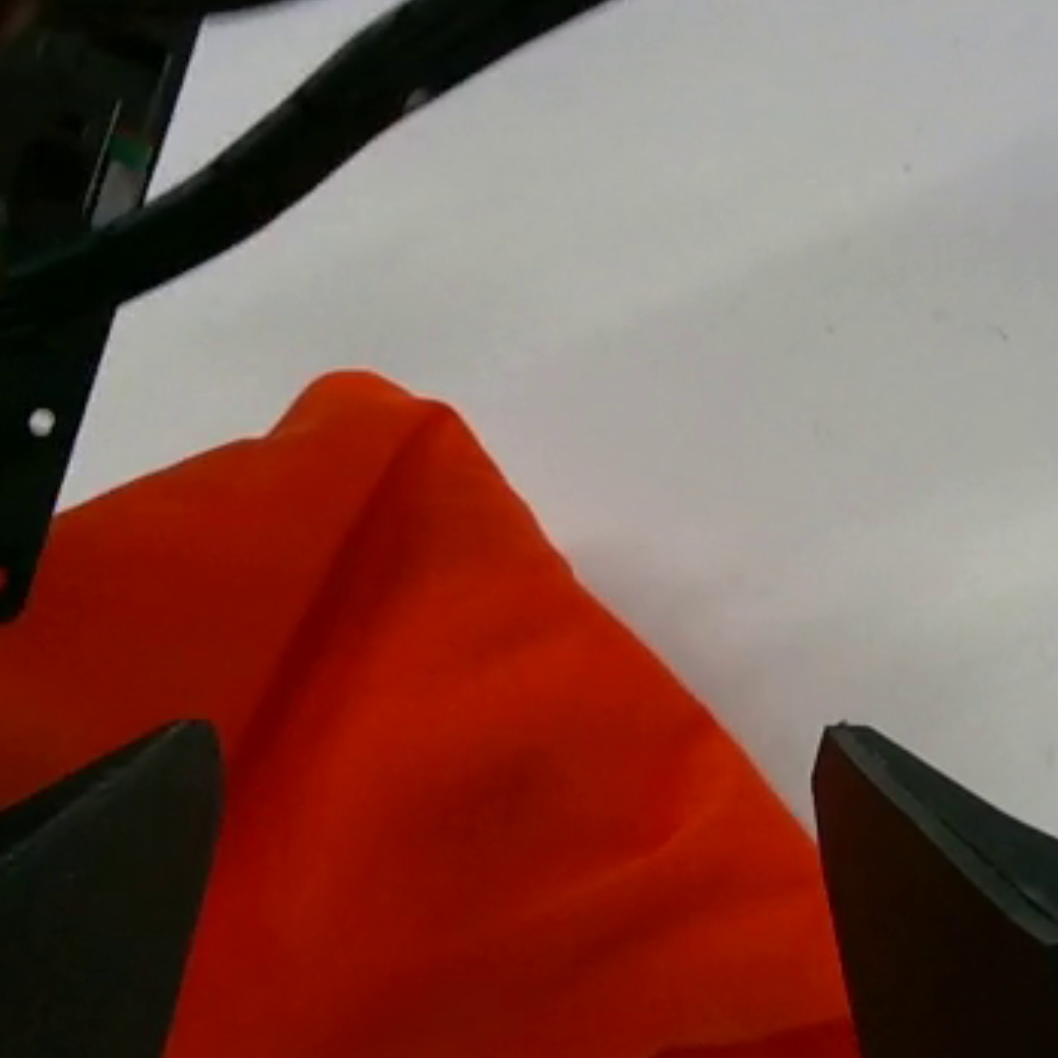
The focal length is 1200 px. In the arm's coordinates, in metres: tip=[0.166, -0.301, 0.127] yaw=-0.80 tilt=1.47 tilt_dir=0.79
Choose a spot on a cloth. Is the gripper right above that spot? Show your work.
Cloth: at (516, 992)
Going straight down, the gripper lands at: (606, 950)
Error right in the image ≈ -0.015 m
Error up in the image ≈ -0.007 m
Image right, in the arm's axes = (cos(yaw), sin(yaw)) = (cos(-0.80), sin(-0.80)) = (0.697, -0.717)
Image up, in the arm's axes = (-sin(yaw), cos(yaw)) = (0.717, 0.697)
Move = error right * image right + error up * image up = -0.015 * (0.697, -0.717) + (-0.007) * (0.717, 0.697) = (-0.015, 0.006) m
Goal = tip + move = (0.166, -0.301) + (-0.015, 0.006) = (0.151, -0.295) m
Distance to move = sqrt((-0.015)^2 + 0.006^2) = 0.016 m
Lined up (within 0.02 m)? 0.016 < 0.02, so yes
